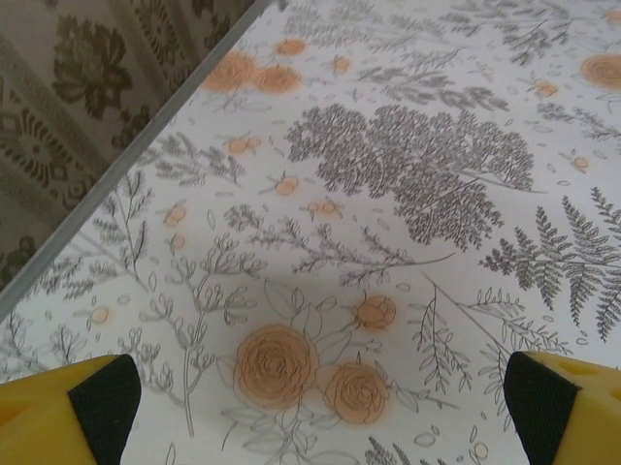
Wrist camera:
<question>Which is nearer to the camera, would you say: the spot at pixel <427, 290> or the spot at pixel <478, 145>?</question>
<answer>The spot at pixel <427, 290>.</answer>
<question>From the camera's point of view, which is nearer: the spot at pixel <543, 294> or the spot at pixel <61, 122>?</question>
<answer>The spot at pixel <543, 294>.</answer>
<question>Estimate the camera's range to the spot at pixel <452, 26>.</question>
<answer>30.3cm.</answer>
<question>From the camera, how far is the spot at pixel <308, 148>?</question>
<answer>24.8cm.</answer>
